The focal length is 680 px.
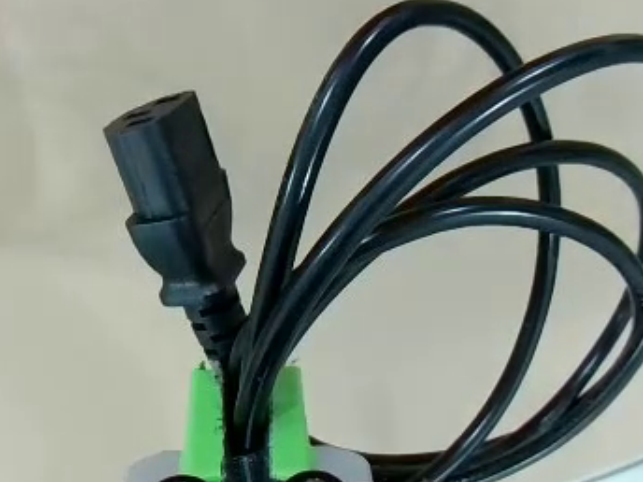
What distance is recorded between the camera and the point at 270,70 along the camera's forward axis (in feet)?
1.124

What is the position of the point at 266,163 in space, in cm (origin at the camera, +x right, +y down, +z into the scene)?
(-2.8, -4.0, 35.1)

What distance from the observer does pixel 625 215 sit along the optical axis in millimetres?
361

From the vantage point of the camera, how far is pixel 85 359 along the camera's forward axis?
365mm

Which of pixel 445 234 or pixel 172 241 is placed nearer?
pixel 172 241

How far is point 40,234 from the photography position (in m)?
0.353

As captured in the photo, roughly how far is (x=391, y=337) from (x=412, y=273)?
0.037 meters

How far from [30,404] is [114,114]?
0.179 metres

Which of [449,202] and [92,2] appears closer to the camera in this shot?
[449,202]

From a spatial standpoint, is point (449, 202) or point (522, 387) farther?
point (522, 387)

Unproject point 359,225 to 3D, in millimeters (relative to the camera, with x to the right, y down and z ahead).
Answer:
(7, -3, 131)

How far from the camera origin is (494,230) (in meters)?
0.360

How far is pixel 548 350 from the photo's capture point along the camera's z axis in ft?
1.222

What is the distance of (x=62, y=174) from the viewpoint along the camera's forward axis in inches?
13.69

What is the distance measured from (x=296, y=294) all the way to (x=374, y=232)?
2.1 centimetres

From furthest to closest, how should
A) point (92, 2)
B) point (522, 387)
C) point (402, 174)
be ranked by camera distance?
point (522, 387) → point (92, 2) → point (402, 174)

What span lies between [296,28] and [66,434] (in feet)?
0.878

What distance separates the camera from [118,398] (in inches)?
14.56

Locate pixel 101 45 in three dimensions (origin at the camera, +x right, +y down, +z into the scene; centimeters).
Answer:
(-11.5, -10.5, 33.7)

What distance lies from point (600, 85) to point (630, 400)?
18.9cm

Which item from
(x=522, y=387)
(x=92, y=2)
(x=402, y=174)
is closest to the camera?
(x=402, y=174)

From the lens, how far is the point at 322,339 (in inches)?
14.48

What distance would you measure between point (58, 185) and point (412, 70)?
19.9 centimetres
